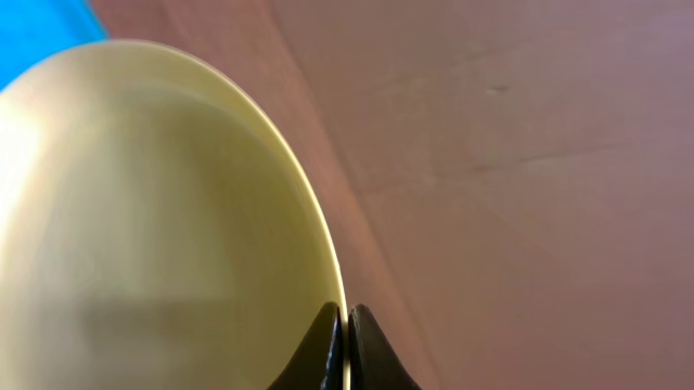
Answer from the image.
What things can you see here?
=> A pale yellow-green rounded dish-like object, a dark gripper tip, a bright blue item partly in view, and a brownish-pink surface.
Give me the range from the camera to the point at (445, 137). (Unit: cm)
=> Approximately 46.5 cm.
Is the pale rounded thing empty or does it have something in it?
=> The part of it that can be seen looks empty.
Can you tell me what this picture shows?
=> A close-up, blurry view of a smooth, pale yellow-green rounded object, possibly a plate or bowl, with a dark gripper tip at its edge, a brownish-pink surface with faint lines behind it, and a bit of bright blue in the corner.
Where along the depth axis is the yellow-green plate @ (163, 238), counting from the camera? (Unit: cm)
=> Approximately 12.4 cm.
